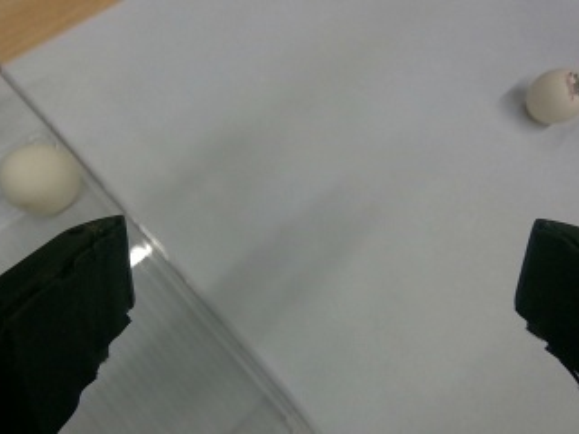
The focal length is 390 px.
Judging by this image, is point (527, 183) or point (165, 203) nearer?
point (165, 203)

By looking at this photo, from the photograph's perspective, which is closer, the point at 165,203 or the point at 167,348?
the point at 167,348

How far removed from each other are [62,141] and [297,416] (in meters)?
0.227

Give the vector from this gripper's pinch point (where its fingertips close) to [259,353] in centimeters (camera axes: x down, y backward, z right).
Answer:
(7.2, -11.6, -2.7)

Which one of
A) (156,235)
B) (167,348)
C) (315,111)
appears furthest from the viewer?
(315,111)

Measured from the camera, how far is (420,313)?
24.8 centimetres

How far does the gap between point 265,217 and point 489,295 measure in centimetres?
15.6

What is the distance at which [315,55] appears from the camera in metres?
0.306

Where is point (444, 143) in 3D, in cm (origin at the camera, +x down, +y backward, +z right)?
(-5.5, -29.2, 11.5)

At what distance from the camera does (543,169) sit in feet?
0.968

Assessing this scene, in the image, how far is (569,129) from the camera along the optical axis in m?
0.310

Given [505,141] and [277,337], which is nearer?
[277,337]

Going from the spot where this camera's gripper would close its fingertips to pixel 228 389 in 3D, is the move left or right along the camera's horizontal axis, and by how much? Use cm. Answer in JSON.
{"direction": "left", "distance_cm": 4.3}

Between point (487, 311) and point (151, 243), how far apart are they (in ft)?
0.719

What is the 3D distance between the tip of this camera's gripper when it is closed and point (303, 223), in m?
0.145

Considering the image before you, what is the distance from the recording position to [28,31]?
28.6 cm

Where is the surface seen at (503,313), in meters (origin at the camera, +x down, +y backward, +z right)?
(0.063, -0.255, 0.139)

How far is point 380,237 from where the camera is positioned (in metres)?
0.262

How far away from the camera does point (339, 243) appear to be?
25.7cm

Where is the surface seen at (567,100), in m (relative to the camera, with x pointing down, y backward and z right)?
(-0.083, -0.276, 0.196)

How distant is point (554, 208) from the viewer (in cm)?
28.5

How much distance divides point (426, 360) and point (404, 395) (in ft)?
0.081

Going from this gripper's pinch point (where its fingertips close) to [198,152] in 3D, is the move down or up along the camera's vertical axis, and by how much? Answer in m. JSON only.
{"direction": "up", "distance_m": 0.051}

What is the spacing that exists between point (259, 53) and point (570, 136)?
252 mm

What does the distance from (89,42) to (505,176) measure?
322 millimetres

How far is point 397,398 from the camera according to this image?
0.755ft

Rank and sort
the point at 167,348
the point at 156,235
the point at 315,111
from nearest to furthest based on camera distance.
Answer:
the point at 167,348 < the point at 156,235 < the point at 315,111
